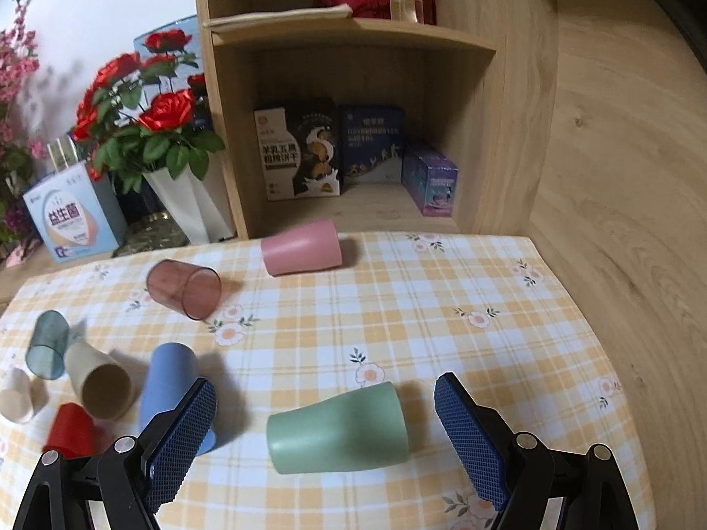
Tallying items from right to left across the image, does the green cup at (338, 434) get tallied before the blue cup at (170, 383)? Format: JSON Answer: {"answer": "yes"}
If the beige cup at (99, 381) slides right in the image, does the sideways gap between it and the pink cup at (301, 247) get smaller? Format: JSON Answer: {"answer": "yes"}
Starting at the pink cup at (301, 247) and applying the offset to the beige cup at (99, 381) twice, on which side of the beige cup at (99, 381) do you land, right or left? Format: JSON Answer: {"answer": "left"}
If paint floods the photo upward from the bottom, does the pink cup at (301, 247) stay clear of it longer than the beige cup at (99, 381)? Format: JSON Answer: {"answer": "yes"}
